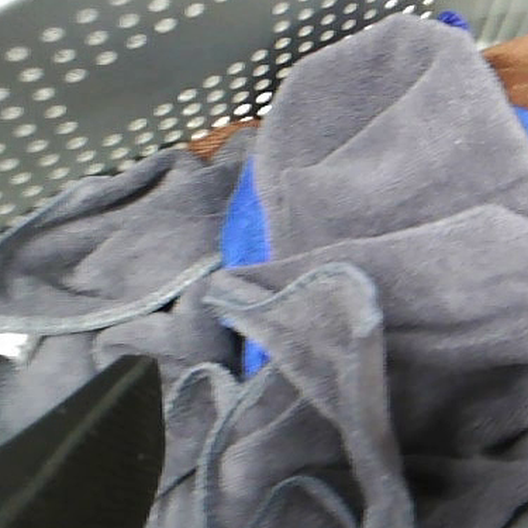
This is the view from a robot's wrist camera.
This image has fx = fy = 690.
(1) In camera terms, does the TCP go up or down to point at the perforated grey basket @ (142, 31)? Tell me briefly.
Solution: I'd say up.
(2) Is the perforated grey basket right of the gripper or left of it? Tell me briefly.
Solution: Left, that's it.
(3) Operator check: the blue cloth @ (242, 240) left or right of TCP? Tell me briefly.
Solution: Hmm, left.
(4) 8.3 cm forward along the gripper axis — would that still leave it short of the blue cloth @ (242, 240)? Reply YES or NO.
Solution: YES.
